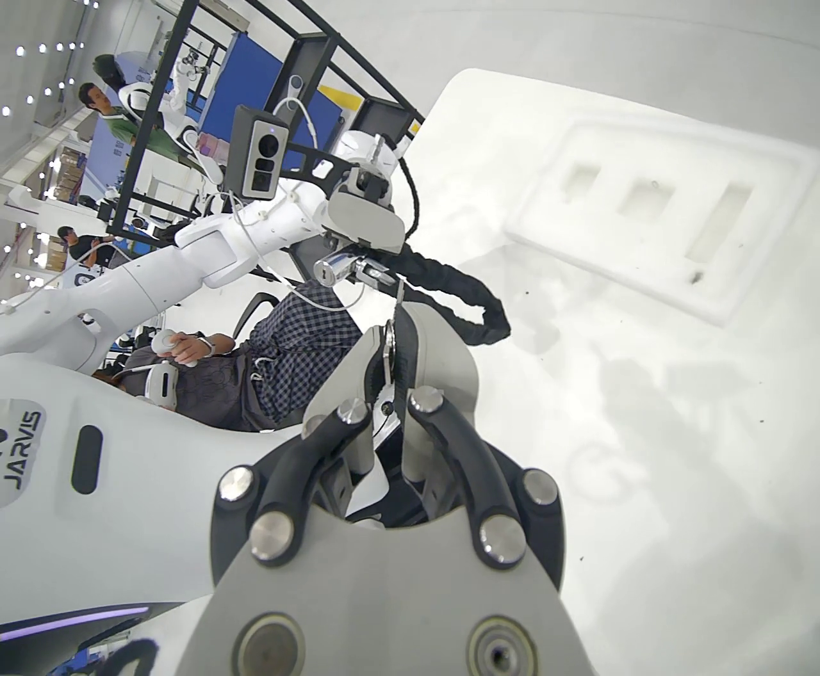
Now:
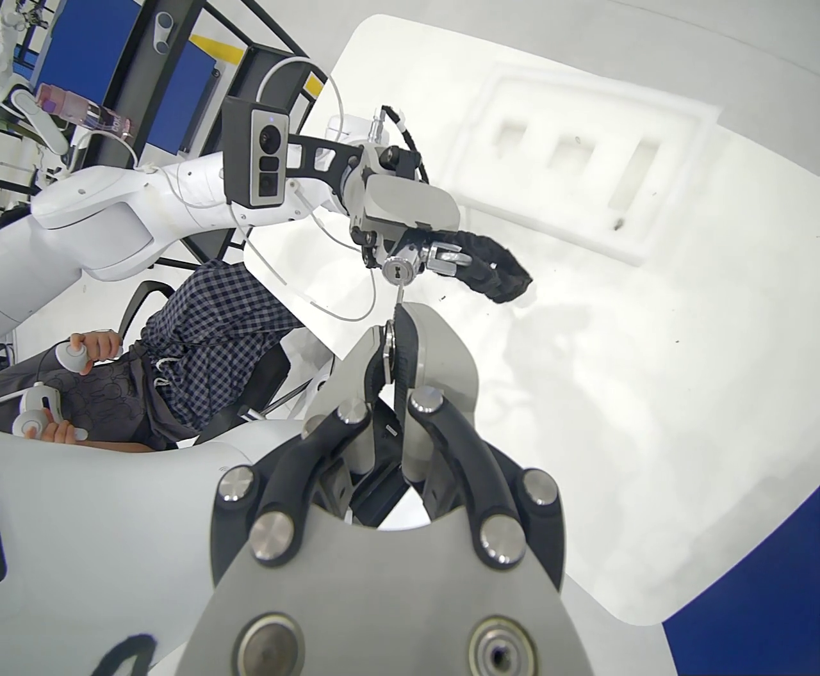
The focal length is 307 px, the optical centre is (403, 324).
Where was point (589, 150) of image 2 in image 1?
[667, 195]
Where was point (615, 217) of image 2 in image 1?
[692, 269]
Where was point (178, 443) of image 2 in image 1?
[260, 431]
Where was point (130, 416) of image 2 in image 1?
[225, 400]
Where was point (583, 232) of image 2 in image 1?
[653, 283]
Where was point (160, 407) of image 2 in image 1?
[251, 398]
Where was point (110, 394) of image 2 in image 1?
[215, 379]
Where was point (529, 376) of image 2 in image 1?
[579, 432]
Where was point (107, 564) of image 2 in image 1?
[166, 508]
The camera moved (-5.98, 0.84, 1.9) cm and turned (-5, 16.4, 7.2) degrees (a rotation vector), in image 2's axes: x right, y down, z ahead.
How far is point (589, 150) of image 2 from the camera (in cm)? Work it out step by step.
Same point in image 1: (667, 195)
Lens distortion: too large to triangulate
Depth by eye ≈ 39.9 cm
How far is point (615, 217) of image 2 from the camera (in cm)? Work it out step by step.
Same point in image 1: (692, 269)
Lens distortion: too large to triangulate
Depth by eye ≈ 38.4 cm
